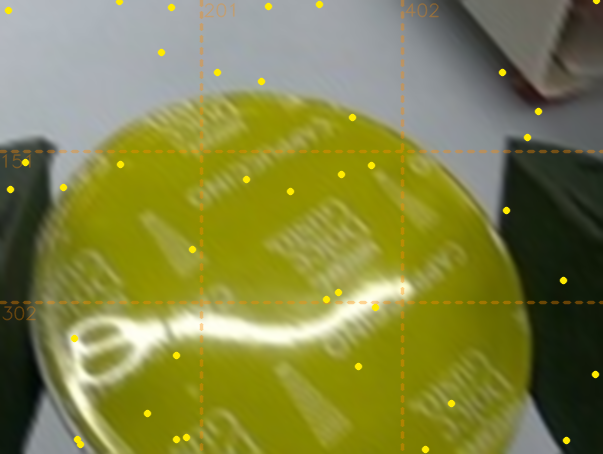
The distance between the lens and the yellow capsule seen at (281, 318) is 9 cm.
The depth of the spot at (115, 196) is 9 cm.
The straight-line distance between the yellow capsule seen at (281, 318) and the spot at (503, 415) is 2 cm.
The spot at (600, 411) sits 9 cm from the camera.
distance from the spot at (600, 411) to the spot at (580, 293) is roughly 1 cm
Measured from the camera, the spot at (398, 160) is 11 cm away.
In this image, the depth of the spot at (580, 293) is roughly 9 cm.
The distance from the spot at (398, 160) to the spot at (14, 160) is 4 cm.
